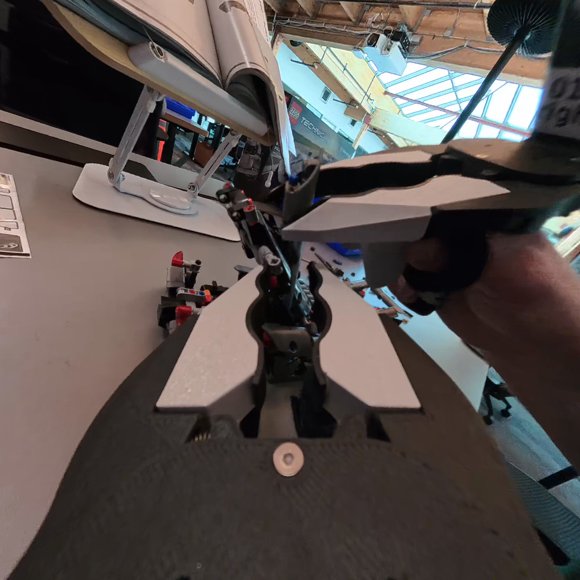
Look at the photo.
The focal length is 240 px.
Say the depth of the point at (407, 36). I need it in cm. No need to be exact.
~363 centimeters

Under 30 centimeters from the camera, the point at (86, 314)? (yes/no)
Yes

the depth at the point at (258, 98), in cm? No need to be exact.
~36 centimeters

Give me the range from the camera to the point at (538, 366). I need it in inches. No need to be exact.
~6 inches

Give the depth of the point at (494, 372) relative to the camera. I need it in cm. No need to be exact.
~166 centimeters

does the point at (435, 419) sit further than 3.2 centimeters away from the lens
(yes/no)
Yes

